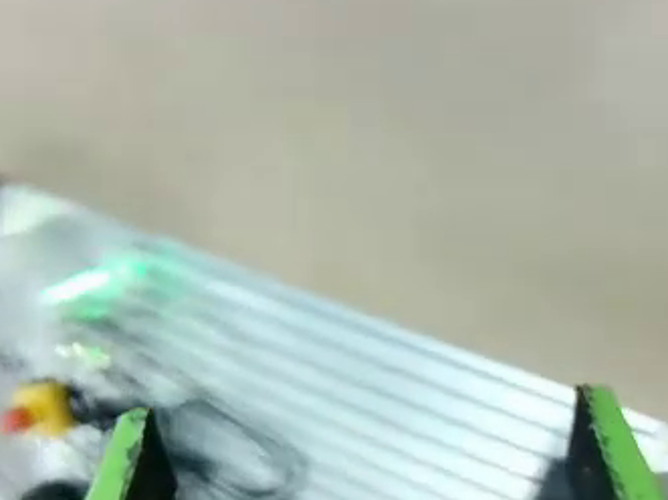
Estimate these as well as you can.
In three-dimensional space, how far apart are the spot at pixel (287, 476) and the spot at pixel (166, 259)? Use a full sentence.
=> The vector from the spot at pixel (287, 476) to the spot at pixel (166, 259) has a length of 0.284 m.
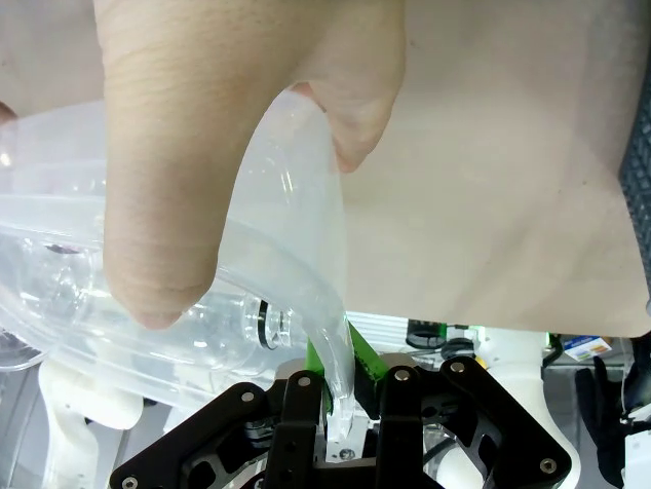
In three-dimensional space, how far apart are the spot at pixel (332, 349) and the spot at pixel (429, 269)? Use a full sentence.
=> The vector from the spot at pixel (332, 349) to the spot at pixel (429, 269) has a length of 0.317 m.
